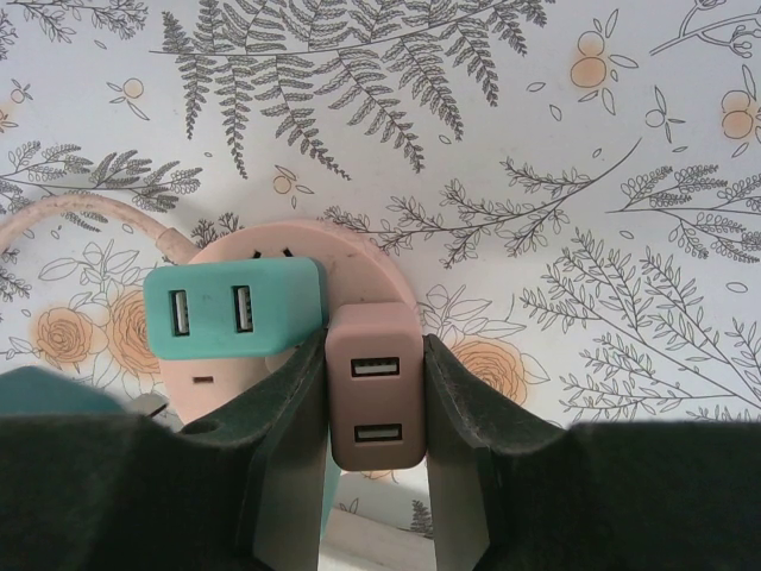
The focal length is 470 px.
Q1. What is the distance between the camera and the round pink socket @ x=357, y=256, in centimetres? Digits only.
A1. 16.4

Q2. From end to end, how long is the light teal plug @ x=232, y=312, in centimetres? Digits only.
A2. 5.0

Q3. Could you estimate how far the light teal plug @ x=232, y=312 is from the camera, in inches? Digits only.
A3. 4.8

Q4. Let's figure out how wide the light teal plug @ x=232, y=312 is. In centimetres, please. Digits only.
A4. 2.5

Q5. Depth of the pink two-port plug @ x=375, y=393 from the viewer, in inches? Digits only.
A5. 4.8

